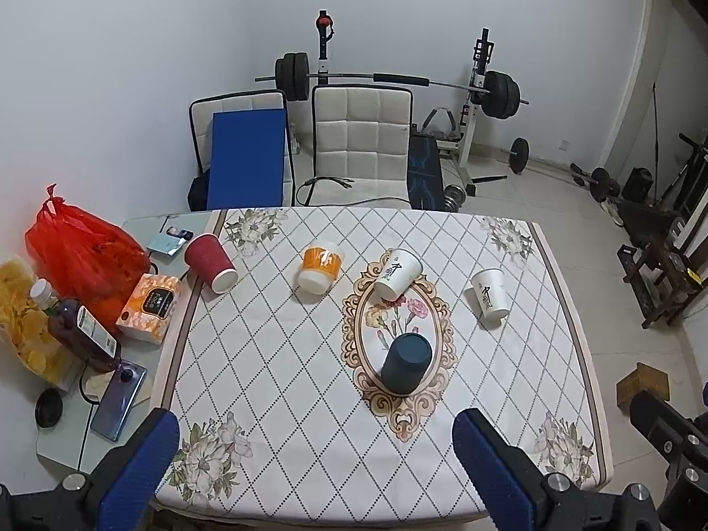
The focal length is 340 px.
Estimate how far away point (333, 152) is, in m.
1.263
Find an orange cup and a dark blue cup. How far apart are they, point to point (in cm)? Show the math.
Orange cup: pixel (320, 269), depth ≈ 60.5 cm
Dark blue cup: pixel (406, 365), depth ≈ 45.9 cm
Offset in the image plane ≈ 19.2 cm
Depth offset = 60.5 - 45.9 = 14.6 cm
Total distance = sqrt(offset in the image plane^2 + depth offset^2) = sqrt(19.2^2 + 14.6^2) = 24.1 cm
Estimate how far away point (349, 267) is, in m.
0.683
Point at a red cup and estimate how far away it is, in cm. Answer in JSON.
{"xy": [210, 263], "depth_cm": 62.4}
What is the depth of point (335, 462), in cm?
47.3
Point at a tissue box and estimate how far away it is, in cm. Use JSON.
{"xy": [150, 301], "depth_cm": 59.6}
